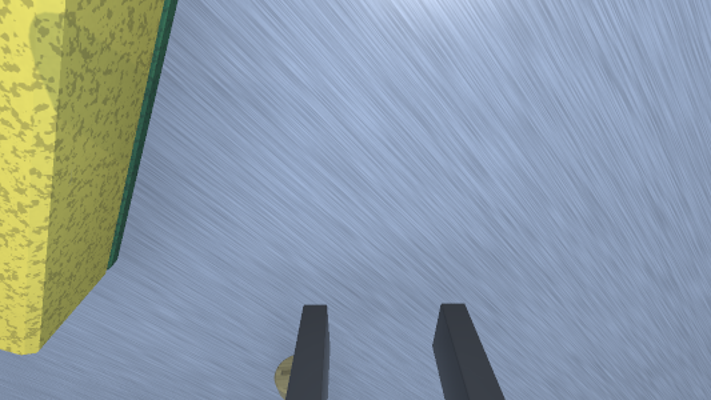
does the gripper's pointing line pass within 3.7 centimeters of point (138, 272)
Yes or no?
No.
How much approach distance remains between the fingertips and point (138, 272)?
1.8 centimeters.
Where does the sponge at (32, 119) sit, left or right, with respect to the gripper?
Left.
